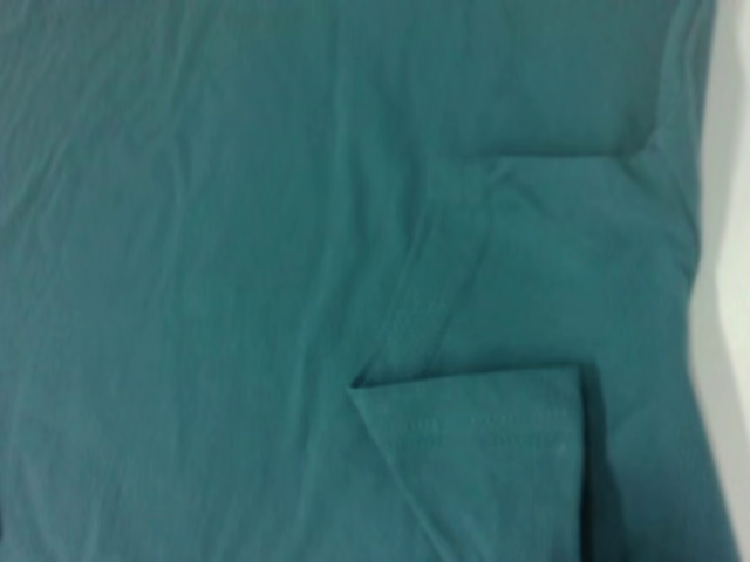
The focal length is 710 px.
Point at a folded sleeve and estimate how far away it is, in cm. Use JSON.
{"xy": [492, 434], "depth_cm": 23.3}
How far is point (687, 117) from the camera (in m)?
0.23
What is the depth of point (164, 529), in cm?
28.2
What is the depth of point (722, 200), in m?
0.22
